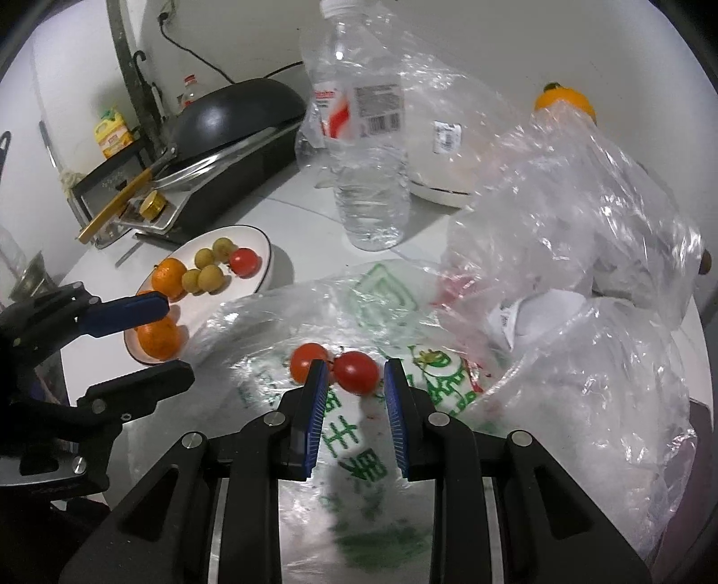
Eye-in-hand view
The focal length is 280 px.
Does the camera see the printed plastic bag at (359,454) from a shorter distance than the point at (586,297)? Answer in JSON. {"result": false}
I want the one farther from the camera, the point at (265,216) or the point at (426,388). Answer in JSON. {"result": "point at (265,216)"}
Guess how far the point at (378,235) is from the lens. [centimetres] Answer in JSON. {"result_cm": 24.2}
Please compare the point at (288,165) and the point at (176,169) and say which is nearer to the camera. Answer in JSON. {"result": "point at (176,169)"}
How far back from the lens is the point at (373,342), in centimetres? Answer in JSON. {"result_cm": 18.3}
